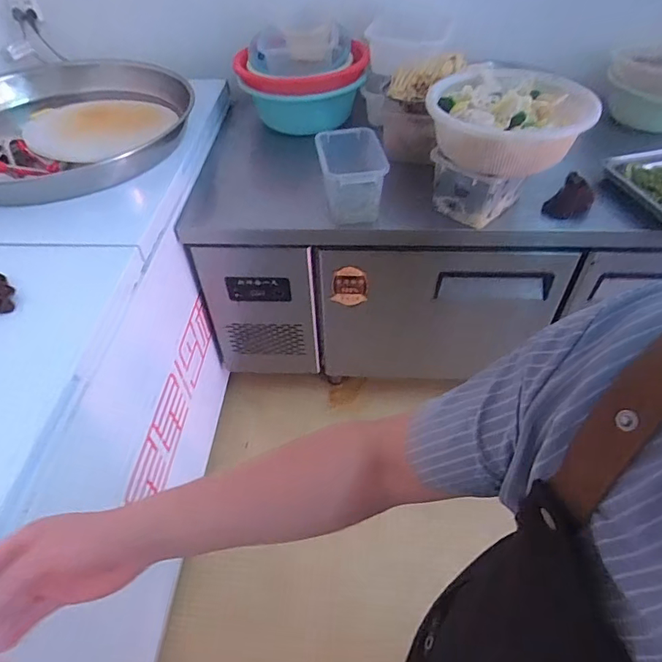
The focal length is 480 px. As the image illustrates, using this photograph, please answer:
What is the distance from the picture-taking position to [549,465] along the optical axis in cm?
27.4

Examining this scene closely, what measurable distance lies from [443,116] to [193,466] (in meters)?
1.146

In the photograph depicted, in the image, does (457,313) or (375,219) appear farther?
(457,313)

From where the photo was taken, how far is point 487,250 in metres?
1.055

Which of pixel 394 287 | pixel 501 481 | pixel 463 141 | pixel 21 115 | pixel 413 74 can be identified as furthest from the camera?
pixel 21 115

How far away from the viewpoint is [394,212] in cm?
107.2

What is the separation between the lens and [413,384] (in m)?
1.528

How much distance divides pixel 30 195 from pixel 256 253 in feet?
1.753

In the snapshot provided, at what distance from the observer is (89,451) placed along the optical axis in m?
1.024

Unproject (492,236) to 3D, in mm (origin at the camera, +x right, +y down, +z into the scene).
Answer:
(346, -202, 1020)

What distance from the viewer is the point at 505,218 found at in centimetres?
99.6

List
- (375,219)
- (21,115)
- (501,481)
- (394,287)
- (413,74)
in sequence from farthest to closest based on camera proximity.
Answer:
(21,115), (394,287), (375,219), (413,74), (501,481)

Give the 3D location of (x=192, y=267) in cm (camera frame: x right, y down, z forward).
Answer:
(-35.7, -16.5, 123.2)

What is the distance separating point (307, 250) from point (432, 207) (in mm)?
308

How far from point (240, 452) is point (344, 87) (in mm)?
1089

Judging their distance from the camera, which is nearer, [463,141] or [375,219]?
[463,141]

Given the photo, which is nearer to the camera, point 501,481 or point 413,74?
point 501,481

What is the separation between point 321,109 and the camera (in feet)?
3.927

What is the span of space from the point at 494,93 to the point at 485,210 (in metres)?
0.218

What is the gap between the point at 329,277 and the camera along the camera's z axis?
3.968 feet

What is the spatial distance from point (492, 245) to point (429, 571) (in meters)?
0.872

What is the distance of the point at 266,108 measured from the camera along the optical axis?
1242 mm

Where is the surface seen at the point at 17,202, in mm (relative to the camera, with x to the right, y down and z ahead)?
(-739, -304, 1124)
